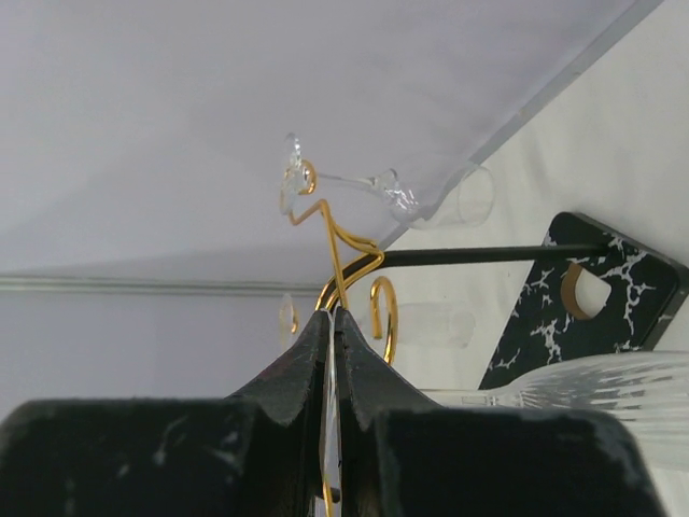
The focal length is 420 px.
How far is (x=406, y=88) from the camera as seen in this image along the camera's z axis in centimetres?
49.3

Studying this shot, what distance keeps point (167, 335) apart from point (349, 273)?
2.826 feet

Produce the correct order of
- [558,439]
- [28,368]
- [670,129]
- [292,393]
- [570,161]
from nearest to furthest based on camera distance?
[558,439]
[292,393]
[670,129]
[570,161]
[28,368]

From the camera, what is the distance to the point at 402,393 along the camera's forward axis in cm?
7.9

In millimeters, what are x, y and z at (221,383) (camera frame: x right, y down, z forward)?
(-302, 299, 1032)

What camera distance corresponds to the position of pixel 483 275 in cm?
56.4

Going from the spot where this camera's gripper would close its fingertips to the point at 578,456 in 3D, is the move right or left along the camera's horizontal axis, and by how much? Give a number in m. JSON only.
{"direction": "right", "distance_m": 0.021}

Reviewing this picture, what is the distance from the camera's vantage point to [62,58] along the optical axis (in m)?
0.423

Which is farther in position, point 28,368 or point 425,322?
point 28,368

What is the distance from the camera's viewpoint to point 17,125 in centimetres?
50.7

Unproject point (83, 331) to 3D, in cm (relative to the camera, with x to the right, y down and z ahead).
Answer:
(-60.5, 16.0, 96.8)

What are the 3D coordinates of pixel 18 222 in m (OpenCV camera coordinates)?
(-0.565, -0.069, 0.724)

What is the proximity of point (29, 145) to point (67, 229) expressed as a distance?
0.256 m

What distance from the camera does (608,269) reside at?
37.3 centimetres

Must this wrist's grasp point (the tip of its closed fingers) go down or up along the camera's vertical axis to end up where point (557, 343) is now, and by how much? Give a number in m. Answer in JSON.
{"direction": "down", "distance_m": 0.062}

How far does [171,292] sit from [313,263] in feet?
1.213

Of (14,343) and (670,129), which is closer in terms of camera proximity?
(670,129)

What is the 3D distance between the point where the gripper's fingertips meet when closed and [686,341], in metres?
0.330

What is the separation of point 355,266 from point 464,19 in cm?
28.4

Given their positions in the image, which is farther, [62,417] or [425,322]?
[425,322]

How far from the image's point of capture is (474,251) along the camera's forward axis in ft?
1.089

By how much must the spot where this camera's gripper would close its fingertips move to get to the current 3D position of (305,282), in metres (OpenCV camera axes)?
(-0.103, 0.036, 0.999)

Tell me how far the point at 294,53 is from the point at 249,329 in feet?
2.613

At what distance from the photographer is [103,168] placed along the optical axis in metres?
0.603

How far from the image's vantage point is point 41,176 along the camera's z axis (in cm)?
60.8

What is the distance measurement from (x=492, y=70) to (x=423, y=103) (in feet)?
0.283

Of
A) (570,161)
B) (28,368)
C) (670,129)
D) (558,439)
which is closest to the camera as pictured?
(558,439)
